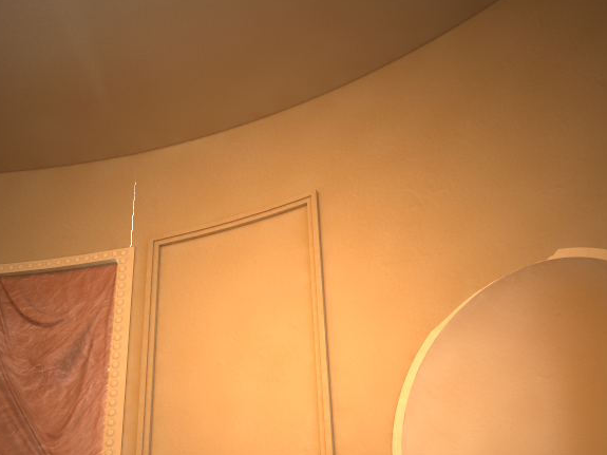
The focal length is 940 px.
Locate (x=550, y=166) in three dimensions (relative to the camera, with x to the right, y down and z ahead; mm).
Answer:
(760, -185, 2926)

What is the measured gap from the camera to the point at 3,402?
10.9 ft

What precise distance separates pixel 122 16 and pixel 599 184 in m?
1.76

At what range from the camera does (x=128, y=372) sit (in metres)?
3.32

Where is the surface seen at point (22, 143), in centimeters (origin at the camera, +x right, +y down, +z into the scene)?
(-115, -34, 391)

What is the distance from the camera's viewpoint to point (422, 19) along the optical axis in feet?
11.5

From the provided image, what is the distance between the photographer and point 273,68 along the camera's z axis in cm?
365

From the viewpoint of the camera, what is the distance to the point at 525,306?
9.57 feet

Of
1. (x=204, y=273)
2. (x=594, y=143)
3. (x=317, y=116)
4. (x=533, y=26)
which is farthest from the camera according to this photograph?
(x=317, y=116)

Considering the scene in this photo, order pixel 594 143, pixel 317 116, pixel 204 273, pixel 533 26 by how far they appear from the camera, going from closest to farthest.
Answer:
pixel 594 143 → pixel 533 26 → pixel 204 273 → pixel 317 116

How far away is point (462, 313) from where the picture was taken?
9.47 ft

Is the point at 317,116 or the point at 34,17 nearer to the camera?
the point at 34,17

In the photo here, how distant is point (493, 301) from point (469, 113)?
719 millimetres

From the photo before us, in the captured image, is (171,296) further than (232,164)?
No

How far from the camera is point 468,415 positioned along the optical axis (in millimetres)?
2933

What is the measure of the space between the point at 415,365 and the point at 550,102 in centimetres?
95

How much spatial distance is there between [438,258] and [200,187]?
1146 mm

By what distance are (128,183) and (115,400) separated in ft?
3.33

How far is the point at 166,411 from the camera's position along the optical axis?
3.17 meters

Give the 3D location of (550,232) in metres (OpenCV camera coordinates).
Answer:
(0.73, 0.02, 2.80)

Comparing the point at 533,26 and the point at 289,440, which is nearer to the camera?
the point at 289,440

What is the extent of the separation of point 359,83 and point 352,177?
1.48ft

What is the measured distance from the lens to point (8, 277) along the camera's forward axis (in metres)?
3.71
